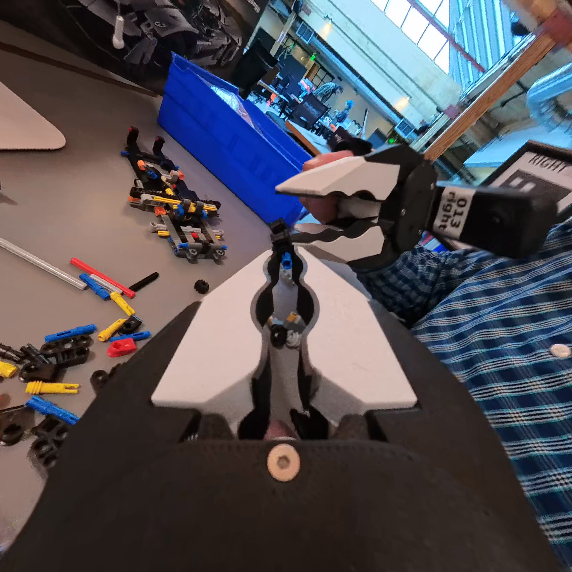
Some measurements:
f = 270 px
Check the photo: how much farther is the partly built chassis seen at (x=177, y=207) than the grey axle seen at (x=39, y=264)?

103 mm

What is the depth value of the white base plate seen at (x=2, y=121)?

228 mm

Given the spot at (x=266, y=130) and the blue bin seen at (x=229, y=145), return the one farther from the camera.

the spot at (x=266, y=130)

The white base plate seen at (x=2, y=121) and the grey axle seen at (x=39, y=264): distance?

167 mm

